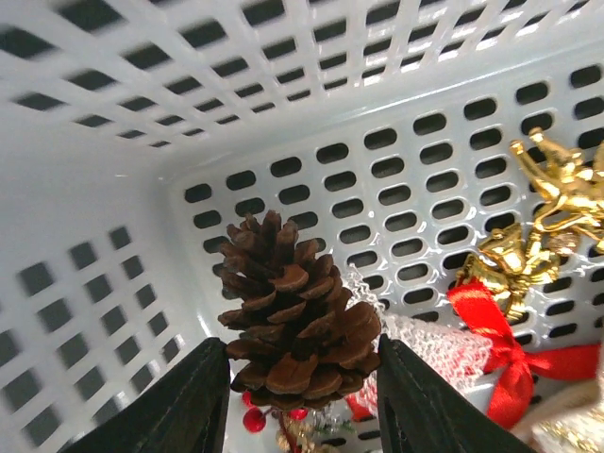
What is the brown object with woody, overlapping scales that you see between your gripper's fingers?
A pine cone
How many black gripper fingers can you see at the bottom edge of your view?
There are two black gripper fingers.
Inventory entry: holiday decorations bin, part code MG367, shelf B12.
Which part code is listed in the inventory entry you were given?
MG367
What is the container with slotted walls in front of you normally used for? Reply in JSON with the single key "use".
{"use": "holding and storing items"}
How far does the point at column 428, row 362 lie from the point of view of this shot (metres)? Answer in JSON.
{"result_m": 0.126}
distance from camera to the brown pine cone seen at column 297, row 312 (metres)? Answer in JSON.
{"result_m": 0.090}
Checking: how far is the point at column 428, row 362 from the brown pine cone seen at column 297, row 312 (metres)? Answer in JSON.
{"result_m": 0.063}
